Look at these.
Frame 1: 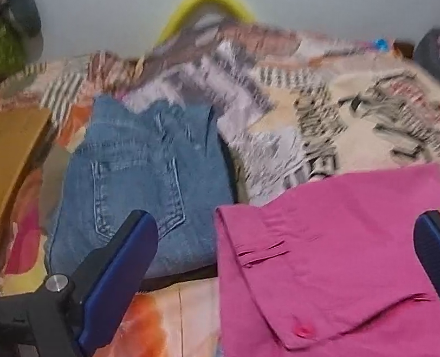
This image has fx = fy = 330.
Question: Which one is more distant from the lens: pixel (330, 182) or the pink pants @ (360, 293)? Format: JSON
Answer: {"value": "pixel (330, 182)"}

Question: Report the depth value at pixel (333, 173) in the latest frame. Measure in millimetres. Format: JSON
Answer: {"value_mm": 385}

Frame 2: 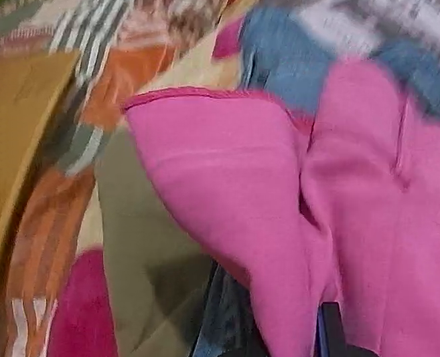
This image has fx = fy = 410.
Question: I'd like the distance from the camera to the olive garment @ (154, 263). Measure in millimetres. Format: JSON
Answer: {"value_mm": 211}

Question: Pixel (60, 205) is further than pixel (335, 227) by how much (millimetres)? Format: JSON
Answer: {"value_mm": 251}

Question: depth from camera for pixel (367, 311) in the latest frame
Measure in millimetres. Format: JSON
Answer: {"value_mm": 111}

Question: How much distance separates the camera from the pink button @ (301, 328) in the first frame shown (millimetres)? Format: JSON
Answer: {"value_mm": 231}

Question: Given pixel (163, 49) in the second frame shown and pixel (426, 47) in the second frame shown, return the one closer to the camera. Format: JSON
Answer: {"value": "pixel (426, 47) in the second frame shown"}

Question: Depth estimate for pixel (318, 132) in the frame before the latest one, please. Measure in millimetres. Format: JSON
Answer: {"value_mm": 496}

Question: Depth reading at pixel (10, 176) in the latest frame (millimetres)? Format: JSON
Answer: {"value_mm": 347}

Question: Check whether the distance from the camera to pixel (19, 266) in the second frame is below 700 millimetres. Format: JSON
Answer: {"value": true}

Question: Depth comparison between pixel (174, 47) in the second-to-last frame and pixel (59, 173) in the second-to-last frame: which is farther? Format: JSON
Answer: {"value": "pixel (174, 47) in the second-to-last frame"}

